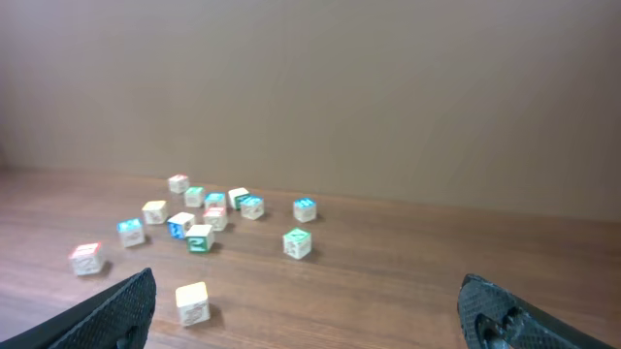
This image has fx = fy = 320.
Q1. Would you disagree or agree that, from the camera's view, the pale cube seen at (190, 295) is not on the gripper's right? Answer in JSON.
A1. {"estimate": "agree"}

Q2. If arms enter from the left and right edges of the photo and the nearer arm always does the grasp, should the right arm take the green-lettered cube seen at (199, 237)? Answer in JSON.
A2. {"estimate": "no"}

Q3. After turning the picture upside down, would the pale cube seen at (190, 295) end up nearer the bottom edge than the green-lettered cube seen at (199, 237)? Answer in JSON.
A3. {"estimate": "no"}

